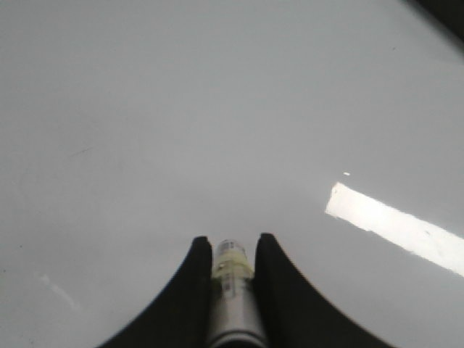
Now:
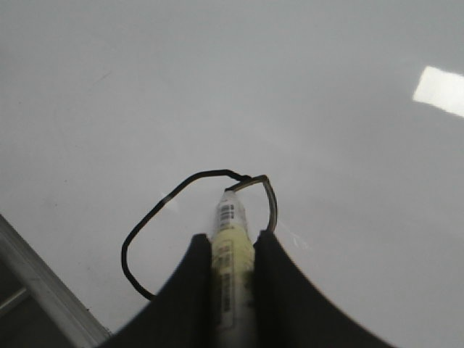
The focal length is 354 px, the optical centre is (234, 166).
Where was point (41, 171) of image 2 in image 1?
[15, 244]
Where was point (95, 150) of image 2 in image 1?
[80, 229]
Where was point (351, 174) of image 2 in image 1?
[316, 269]
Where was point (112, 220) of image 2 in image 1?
[87, 299]
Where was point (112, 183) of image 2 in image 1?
[93, 262]
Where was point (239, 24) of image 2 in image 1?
[230, 141]
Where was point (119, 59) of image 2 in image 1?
[119, 152]
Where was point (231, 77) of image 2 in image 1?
[220, 180]
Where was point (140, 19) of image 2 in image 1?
[144, 124]
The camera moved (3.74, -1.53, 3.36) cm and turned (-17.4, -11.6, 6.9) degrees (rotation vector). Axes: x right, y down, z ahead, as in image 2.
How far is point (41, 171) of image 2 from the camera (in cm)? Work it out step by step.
In image 1: (15, 244)
Lens distortion: small
Without the rotation = (15, 244) rotated by (17.4, 11.6, -6.9) degrees = (112, 152)
Parallax in x = 112 - 41 = 71 px
Pixels from centre = 112 - 234 = -122 px
Depth = (focal length · move right - pixels from centre · move ahead) / parallax = (354 · 3.74 - (-122) · 3.36) / 71 = (1323.96 - (-409.92)) / 71 = 1733.88 / 71 = 24.4 cm
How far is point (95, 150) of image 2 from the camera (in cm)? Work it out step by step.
In image 1: (80, 229)
Lens distortion: small
Without the rotation = (80, 229) rotated by (17.4, 11.6, -6.9) degrees = (163, 133)
Parallax in x = 163 - 95 = 68 px
Pixels from centre = 163 - 234 = -71 px
Depth = (focal length · move right - pixels from centre · move ahead) / parallax = (354 · 3.74 - (-71) · 3.36) / 68 = (1323.96 - (-238.56)) / 68 = 1562.52 / 68 = 23.0 cm
